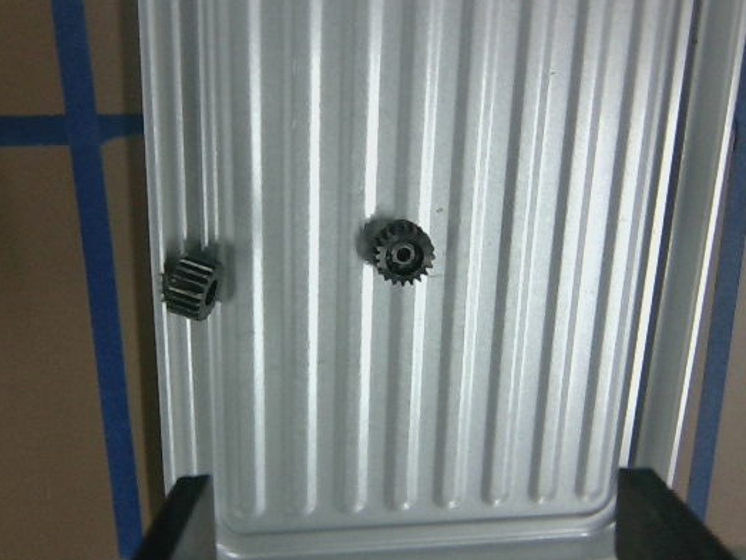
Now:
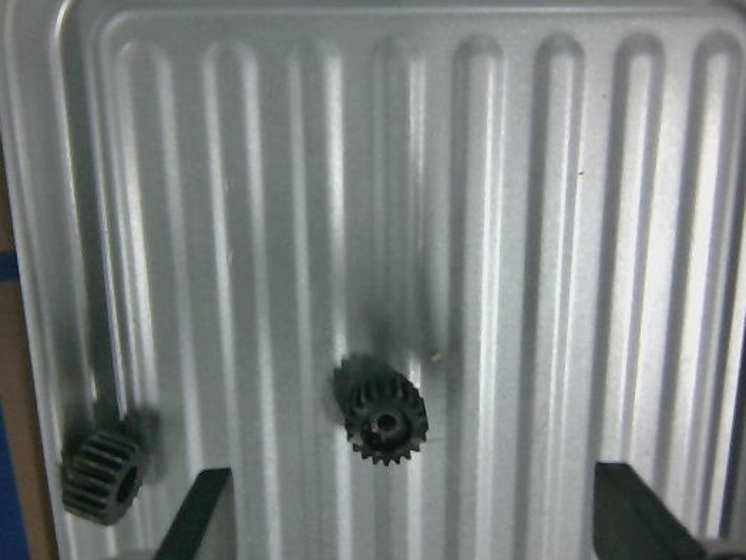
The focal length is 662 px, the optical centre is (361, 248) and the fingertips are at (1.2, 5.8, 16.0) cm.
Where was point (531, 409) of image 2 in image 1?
[509, 254]
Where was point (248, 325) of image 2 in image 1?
[303, 179]
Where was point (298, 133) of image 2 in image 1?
[349, 32]
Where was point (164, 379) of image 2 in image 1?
[238, 219]
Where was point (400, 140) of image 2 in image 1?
[423, 41]
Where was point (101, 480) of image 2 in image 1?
[193, 291]
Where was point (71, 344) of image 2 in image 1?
[173, 187]
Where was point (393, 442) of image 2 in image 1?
[407, 269]
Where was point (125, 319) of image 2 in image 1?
[212, 171]
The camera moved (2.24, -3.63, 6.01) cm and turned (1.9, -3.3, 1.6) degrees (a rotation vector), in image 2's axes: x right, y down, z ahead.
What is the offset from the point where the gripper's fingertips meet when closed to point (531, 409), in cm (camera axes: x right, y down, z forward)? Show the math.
In image 1: (509, 254)
Lens distortion: small
Without the rotation = (509, 254) rotated by (-1.9, 3.3, -1.6) degrees = (550, 271)
Disparity in y = 271 - 409 = -138 px
Pixels from centre = 271 - 248 = 23 px
Depth = (focal length · move down - pixels from centre · move ahead) / disparity = (662 · (-3.63) - 23 · 6.01) / (-138) = (-2403.06 - 138.23) / (-138) = -2541.29 / (-138) = 18.4 cm
Right of the camera = (x - centre x) · depth / focal length = (531 - 361) · 18.4 / 662 = 4.7 cm
Down from the camera = (y - centre y) · depth / focal length = (409 - 248) · 18.4 / 662 = 4.5 cm
From the fingertips = (right, down, depth) - fingertips = (4.7, 4.5, 18.4) - (1.2, 5.8, 16.0) = (3.5, -1.3, 2.4) cm
If I closed now, would that point be between the fingertips? no
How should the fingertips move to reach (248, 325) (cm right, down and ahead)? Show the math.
In image 1: (303, 179)
Lens distortion: small
Without the rotation = (303, 179) rotated by (-1.9, 3.3, -1.6) degrees = (340, 202)
Disparity in y = 202 - 325 = -123 px
Pixels from centre = 202 - 248 = -46 px
Depth = (focal length · move down - pixels from centre · move ahead) / disparity = (662 · (-3.63) - (-46) · 6.01) / (-123) = (-2403.06 - (-276.46)) / (-123) = -2126.6 / (-123) = 17.3 cm
Right of the camera = (x - centre x) · depth / focal length = (248 - 361) · 17.3 / 662 = -3.0 cm
Down from the camera = (y - centre y) · depth / focal length = (325 - 248) · 17.3 / 662 = 2.0 cm
From the fingertips = (right, down, depth) - fingertips = (-3.0, 2.0, 17.3) - (1.2, 5.8, 16.0) = (-4.2, -3.8, 1.3) cm
If I closed now, would that point be between the fingertips? no
